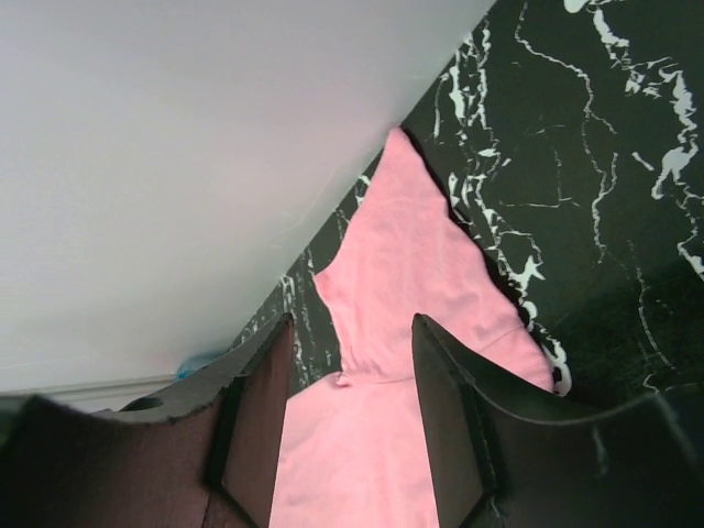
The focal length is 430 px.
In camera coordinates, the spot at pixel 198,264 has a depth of 47.7 centimetres.
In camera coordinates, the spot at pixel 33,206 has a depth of 32.7 centimetres.
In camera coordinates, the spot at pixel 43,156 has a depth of 28.4 centimetres.
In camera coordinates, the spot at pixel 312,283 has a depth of 47.6 centimetres.
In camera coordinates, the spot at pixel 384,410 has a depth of 34.6 centimetres.
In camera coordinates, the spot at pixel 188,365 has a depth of 85.2 centimetres.
